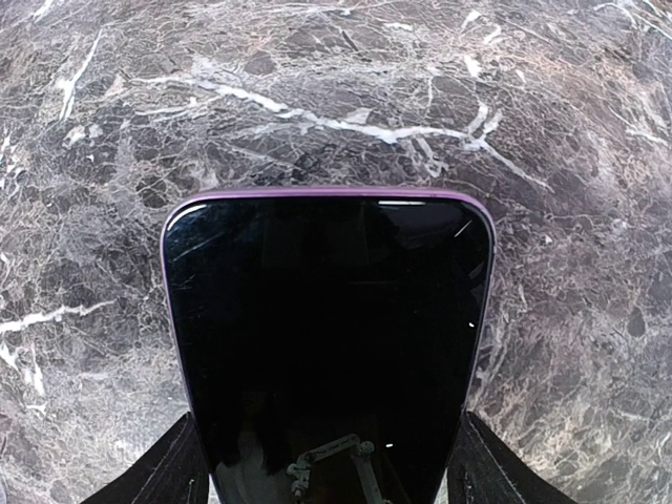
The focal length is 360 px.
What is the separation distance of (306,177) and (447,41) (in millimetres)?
116

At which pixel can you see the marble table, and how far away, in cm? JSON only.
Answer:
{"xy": [316, 95], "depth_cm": 16.3}

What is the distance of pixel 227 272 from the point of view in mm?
74

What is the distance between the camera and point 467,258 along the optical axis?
2.94 inches

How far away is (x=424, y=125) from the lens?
0.161 metres

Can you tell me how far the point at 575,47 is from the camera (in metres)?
0.173

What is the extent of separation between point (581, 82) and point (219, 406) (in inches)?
9.89

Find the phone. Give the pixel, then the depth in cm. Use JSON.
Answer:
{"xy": [326, 336], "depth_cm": 7.8}

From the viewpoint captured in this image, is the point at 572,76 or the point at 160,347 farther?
the point at 572,76

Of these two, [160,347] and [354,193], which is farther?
[160,347]

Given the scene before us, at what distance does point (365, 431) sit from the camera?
8.5cm

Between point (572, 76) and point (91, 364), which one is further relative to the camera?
point (572, 76)

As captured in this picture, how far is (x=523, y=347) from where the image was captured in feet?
0.472

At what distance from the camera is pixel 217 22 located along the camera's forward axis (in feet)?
0.563

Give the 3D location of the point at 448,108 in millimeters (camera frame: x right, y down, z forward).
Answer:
(61, -72, 162)

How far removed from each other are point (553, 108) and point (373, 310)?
0.572 ft

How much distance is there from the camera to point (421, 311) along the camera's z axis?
0.255 ft

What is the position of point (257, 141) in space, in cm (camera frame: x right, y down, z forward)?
(-3.2, -5.2, 15.9)

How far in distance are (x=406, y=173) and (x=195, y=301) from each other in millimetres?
114
